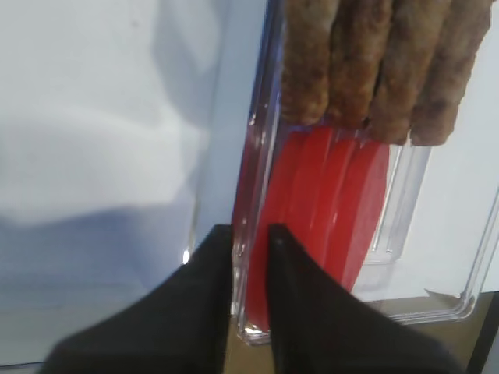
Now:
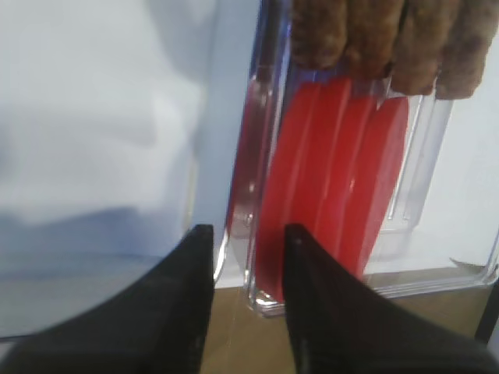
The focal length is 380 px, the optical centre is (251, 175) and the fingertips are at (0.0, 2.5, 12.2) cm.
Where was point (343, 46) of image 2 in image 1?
[325, 108]
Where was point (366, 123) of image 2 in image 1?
[348, 165]
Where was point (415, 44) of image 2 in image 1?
[389, 106]
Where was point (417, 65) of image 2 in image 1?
[391, 122]
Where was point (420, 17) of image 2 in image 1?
[392, 85]
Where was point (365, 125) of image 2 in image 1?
[346, 167]
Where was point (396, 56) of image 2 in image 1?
[372, 114]
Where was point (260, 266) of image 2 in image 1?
[249, 295]
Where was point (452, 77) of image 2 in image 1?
[424, 130]
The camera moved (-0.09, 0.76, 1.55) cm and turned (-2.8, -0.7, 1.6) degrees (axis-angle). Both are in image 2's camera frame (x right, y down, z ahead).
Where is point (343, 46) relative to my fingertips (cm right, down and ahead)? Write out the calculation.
In image 1: (325, 108)
Lens distortion: small
With the camera's turn undone = (325, 108) rotated by (2.8, 0.7, -1.6) degrees = (328, 86)
Disparity in y = 86 − 46 = 40 px
Pixels from centre = 86 − 175 = -89 px
Depth = (focal length × move down − pixels from centre × move ahead) ÷ disparity = (380 × 0.76 − (-89) × 1.55) ÷ 40 = (288.8 − (-137.95)) ÷ 40 = 426.75 ÷ 40 = 10.7 cm
Right of the camera = (x − centre x) × depth ÷ focal length = (343 − 251) × 10.7 ÷ 380 = 2.6 cm
Down from the camera = (y − centre y) × depth ÷ focal length = (46 − 175) × 10.7 ÷ 380 = -3.6 cm
From the fingertips = (right, down, depth) − fingertips = (2.6, -3.6, 10.7) − (0.0, 2.5, 12.2) = (2.6, -6.1, -1.5) cm
Would the fingertips close on that exact spot? no
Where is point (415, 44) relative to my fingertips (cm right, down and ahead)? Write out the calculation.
In image 1: (389, 106)
Lens distortion: small
With the camera's turn undone = (389, 106) rotated by (2.8, 0.7, -1.6) degrees = (393, 82)
Disparity in y = 82 − 44 = 38 px
Pixels from centre = 82 − 175 = -93 px
Depth = (focal length × move down − pixels from centre × move ahead) ÷ disparity = (380 × 0.76 − (-93) × 1.55) ÷ 38 = (288.8 − (-144.15)) ÷ 38 = 432.95 ÷ 38 = 11.4 cm
Right of the camera = (x − centre x) × depth ÷ focal length = (415 − 251) × 11.4 ÷ 380 = 4.9 cm
Down from the camera = (y − centre y) × depth ÷ focal length = (44 − 175) × 11.4 ÷ 380 = -3.9 cm
From the fingertips = (right, down, depth) − fingertips = (4.9, -3.9, 11.4) − (0.0, 2.5, 12.2) = (4.9, -6.4, -0.8) cm
Would the fingertips close on that exact spot? no
